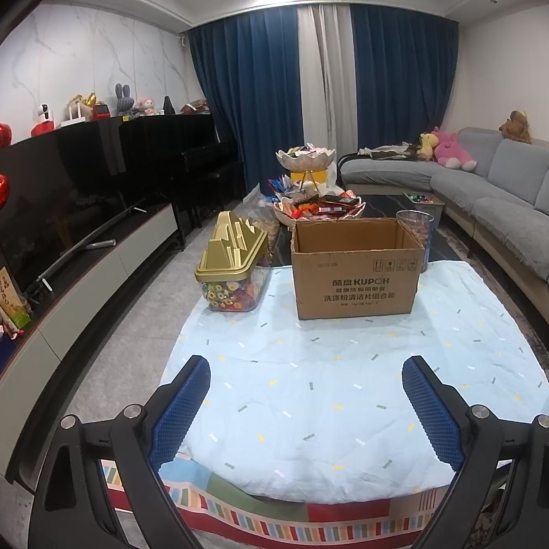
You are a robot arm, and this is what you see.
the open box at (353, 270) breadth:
23.4 cm
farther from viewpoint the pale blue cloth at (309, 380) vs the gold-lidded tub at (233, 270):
the gold-lidded tub
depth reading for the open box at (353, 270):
44.2 cm
